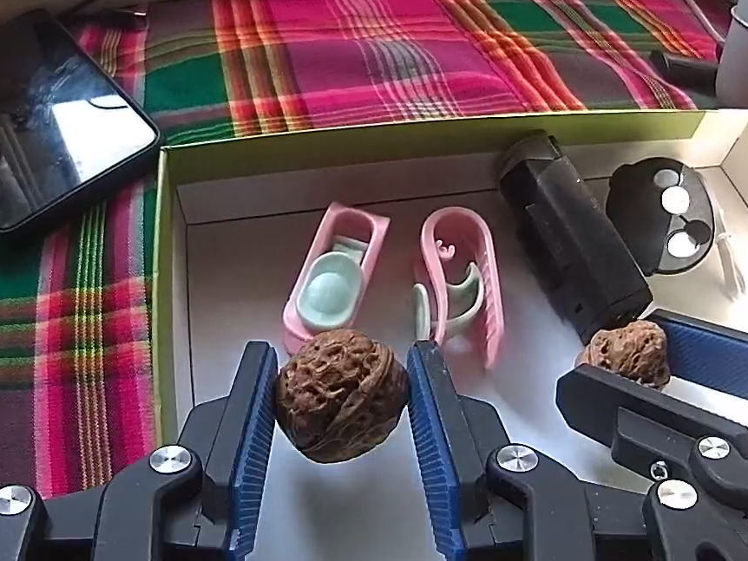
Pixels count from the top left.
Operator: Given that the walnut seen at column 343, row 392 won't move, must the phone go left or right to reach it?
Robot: Right.
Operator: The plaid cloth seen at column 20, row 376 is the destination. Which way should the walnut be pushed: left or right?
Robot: Left.
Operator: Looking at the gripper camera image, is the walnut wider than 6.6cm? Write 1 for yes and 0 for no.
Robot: 0
